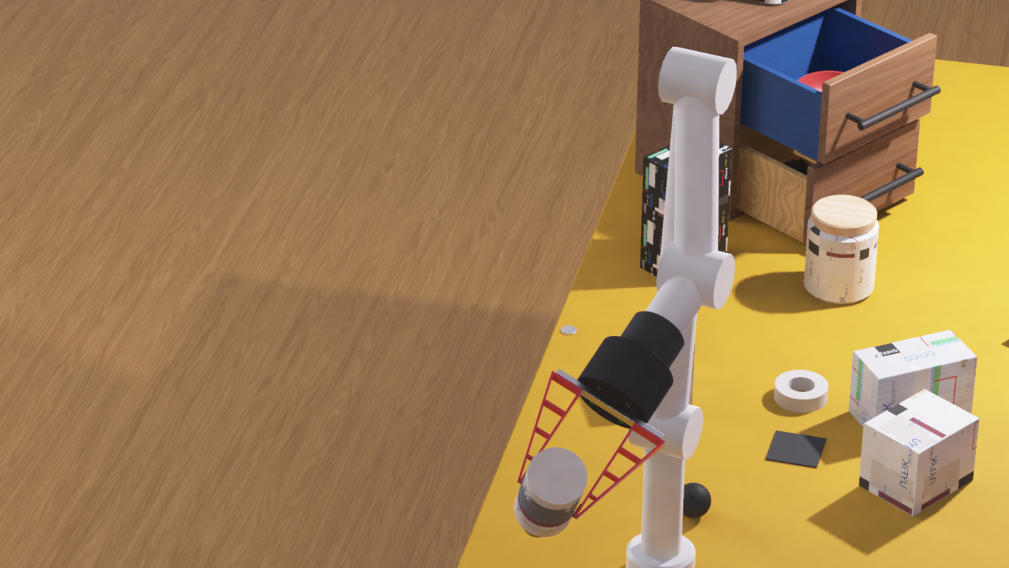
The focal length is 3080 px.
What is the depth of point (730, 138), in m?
3.932
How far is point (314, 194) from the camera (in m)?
5.773
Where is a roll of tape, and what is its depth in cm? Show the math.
Pixel: (798, 398)
Endpoints: (775, 391), (827, 391)
Apparent size = 827 − 775 = 52 px
Physical size ≈ 6.2 cm
Distance = focal length × physical size ÷ apparent size = 3080 × 6.2 ÷ 52 = 367.2 cm
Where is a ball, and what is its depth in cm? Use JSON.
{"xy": [695, 500], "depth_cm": 341.1}
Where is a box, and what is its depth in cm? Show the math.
Pixel: (918, 452)
Endpoints: (890, 503), (945, 401)
Apparent size = √((945 − 890)² + (503 − 401)²) = 116 px
Physical size ≈ 13.2 cm
Distance = focal length × physical size ÷ apparent size = 3080 × 13.2 ÷ 116 = 350.5 cm
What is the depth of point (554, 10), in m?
6.430
